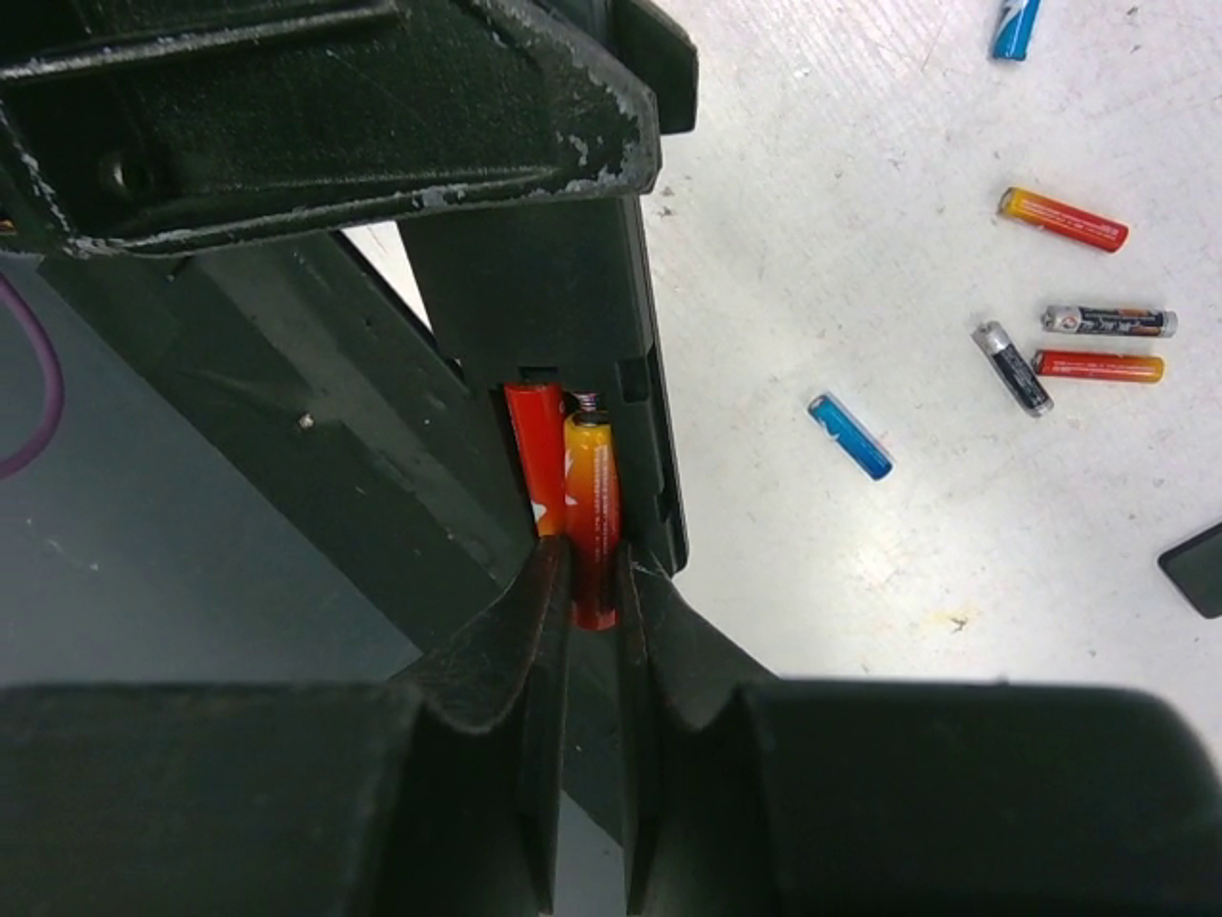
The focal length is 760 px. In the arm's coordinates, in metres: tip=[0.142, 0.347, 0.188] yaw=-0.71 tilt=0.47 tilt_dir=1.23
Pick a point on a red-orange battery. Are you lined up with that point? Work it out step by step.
Red-orange battery: at (592, 499)
Where the gripper would land: (679, 318)
Gap right in the picture ≈ 0.001 m
Gap up in the picture ≈ 0.016 m (as if seen from straight overhead; perspective puts the point's pixel below the landing spot)
Picture right, in the arm's axes = (cos(yaw), sin(yaw)) = (cos(-0.71), sin(-0.71)) = (0.758, -0.652)
Picture up, in the arm's axes = (-sin(yaw), cos(yaw)) = (0.652, 0.758)
Move = gap right × picture right + gap up × picture up = 0.001 × (0.758, -0.652) + 0.016 × (0.652, 0.758) = (0.011, 0.011) m
Target = tip + move = (0.142, 0.347) + (0.011, 0.011) = (0.153, 0.358) m
Length of the move = √(0.011² + 0.011²) = 0.016 m
Lined up (within 0.02 m)? 0.016 < 0.02, so yes
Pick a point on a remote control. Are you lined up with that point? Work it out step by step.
Remote control: at (556, 287)
Where the gripper would land: (679, 318)
Gap right in the picture ≈ -0.002 m
Gap up in the picture ≈ 0.055 m
Picture right, in the arm's axes = (cos(yaw), sin(yaw)) = (cos(-0.71), sin(-0.71)) = (0.758, -0.652)
Picture up, in the arm's axes = (-sin(yaw), cos(yaw)) = (0.652, 0.758)
Move = gap right × picture right + gap up × picture up = -0.002 × (0.758, -0.652) + 0.055 × (0.652, 0.758) = (0.034, 0.043) m
Target = tip + move = (0.142, 0.347) + (0.034, 0.043) = (0.176, 0.390) m
Length of the move = √(0.034² + 0.043²) = 0.055 m
Lined up (within 0.02 m)? 0.055 ≥ 0.02, so no
